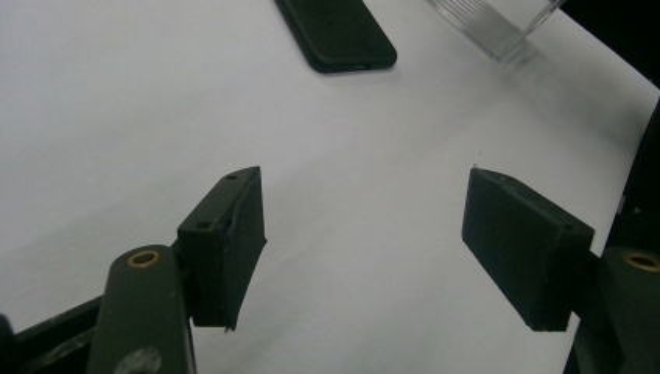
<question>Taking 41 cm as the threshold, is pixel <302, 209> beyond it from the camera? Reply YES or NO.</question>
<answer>NO</answer>
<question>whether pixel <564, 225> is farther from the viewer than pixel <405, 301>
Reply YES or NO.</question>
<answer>NO</answer>
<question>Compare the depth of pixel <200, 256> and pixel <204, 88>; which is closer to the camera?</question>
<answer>pixel <200, 256></answer>
